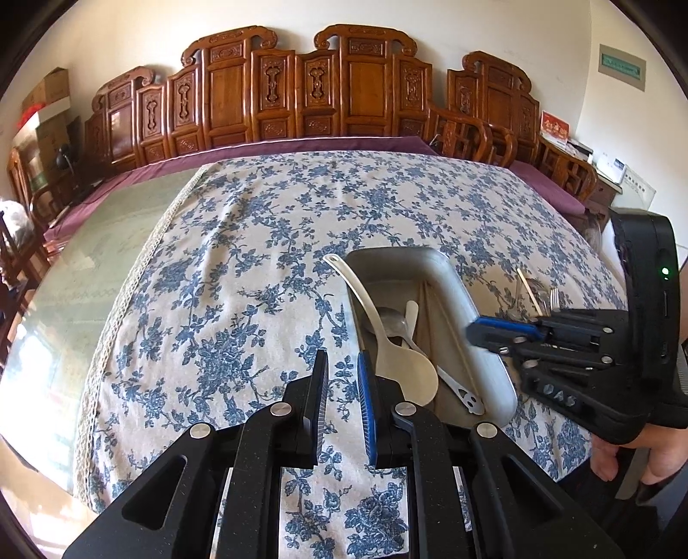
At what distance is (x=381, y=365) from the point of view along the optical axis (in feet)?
0.739

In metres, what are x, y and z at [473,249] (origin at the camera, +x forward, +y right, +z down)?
(0.384, 0.208, -0.069)

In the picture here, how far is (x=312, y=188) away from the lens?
19.28 inches

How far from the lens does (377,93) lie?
1.047 metres

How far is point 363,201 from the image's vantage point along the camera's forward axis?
46.3 centimetres

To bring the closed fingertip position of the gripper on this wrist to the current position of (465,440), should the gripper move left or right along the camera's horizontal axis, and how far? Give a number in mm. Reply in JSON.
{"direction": "right", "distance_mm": 39}

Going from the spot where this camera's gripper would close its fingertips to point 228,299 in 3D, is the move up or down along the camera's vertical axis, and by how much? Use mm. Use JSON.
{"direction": "up", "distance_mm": 26}

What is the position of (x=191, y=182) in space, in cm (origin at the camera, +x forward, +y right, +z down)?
(52.6, -36.8, -26.7)

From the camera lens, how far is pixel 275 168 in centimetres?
55.7

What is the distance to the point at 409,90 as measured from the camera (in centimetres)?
104.1

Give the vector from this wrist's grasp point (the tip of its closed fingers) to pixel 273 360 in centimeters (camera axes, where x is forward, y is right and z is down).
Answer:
(11.9, -6.9, 3.3)

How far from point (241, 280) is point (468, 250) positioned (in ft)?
1.105

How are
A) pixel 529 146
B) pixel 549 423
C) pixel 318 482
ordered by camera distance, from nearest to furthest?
1. pixel 318 482
2. pixel 549 423
3. pixel 529 146

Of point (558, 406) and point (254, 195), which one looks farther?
point (254, 195)

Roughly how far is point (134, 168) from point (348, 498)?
68.88 inches

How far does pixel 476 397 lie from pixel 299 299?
0.722 feet

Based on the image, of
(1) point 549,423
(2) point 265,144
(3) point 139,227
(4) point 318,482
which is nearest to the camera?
(4) point 318,482

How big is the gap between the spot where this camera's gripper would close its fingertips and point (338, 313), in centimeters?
16.2

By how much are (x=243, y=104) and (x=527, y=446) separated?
5.000 ft

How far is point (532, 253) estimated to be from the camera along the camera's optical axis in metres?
0.395

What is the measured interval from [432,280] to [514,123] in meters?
1.605

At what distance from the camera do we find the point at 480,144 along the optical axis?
752 millimetres

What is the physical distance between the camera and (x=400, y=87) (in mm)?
1025

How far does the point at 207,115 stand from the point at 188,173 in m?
0.766

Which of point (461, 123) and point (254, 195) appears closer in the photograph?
point (254, 195)

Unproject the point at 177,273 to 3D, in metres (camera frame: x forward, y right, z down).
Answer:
(0.327, -0.240, -0.028)

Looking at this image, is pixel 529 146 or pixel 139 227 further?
pixel 529 146
